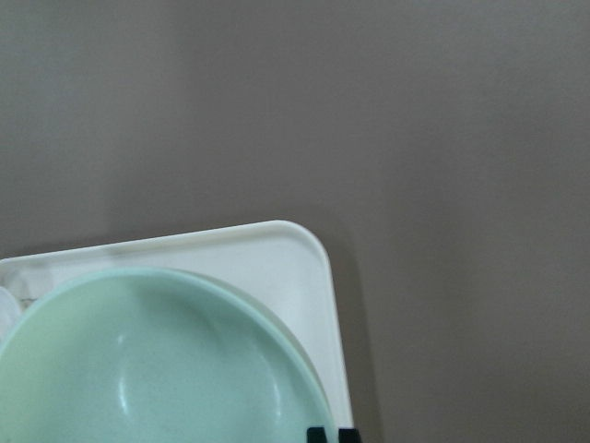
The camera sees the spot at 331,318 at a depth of 0.28 m.
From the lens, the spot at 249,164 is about 0.30 m away.
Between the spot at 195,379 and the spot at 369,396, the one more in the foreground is the spot at 195,379.
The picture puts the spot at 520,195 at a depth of 0.25 m.
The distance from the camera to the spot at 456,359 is 0.26 m.
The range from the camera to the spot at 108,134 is 0.34 m.
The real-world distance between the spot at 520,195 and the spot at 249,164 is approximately 0.18 m.
